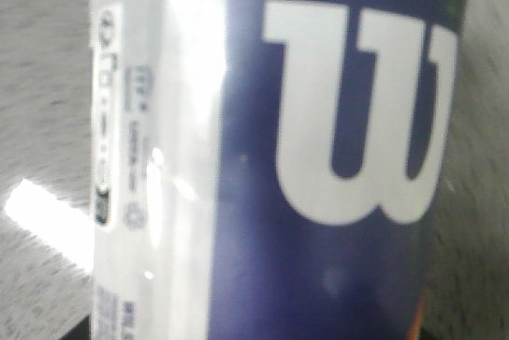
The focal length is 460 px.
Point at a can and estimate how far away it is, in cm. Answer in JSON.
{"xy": [269, 129], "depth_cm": 6.5}
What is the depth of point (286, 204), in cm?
6.8
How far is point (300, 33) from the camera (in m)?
0.063
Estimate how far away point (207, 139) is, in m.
0.065
